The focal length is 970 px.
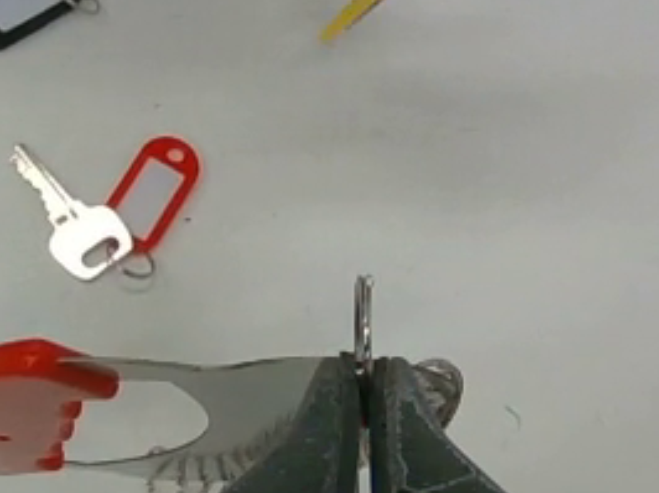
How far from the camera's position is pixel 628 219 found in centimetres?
43.1

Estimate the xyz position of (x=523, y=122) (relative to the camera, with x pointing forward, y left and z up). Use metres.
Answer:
(0.425, -0.086, 0.055)

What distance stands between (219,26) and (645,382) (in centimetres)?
22.8

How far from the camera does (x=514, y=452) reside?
14.38 inches

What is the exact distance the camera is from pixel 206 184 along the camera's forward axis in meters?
0.35

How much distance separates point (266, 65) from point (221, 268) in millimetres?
88

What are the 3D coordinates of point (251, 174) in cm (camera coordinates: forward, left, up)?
(36.2, 2.9, 2.6)

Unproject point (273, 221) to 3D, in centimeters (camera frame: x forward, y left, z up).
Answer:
(35.9, 2.0, 0.9)

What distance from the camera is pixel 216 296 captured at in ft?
1.12

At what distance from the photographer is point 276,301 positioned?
0.35m

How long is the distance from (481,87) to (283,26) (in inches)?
3.65

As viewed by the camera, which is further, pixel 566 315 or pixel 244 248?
pixel 566 315

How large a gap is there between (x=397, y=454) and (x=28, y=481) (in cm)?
22.2

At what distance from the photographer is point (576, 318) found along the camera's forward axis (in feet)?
1.31

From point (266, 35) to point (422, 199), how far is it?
90 millimetres

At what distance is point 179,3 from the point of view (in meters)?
0.38

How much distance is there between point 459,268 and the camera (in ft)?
1.26

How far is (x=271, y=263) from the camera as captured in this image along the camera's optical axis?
0.35 metres

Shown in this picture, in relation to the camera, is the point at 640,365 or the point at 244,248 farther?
the point at 640,365

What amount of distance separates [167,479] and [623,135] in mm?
268
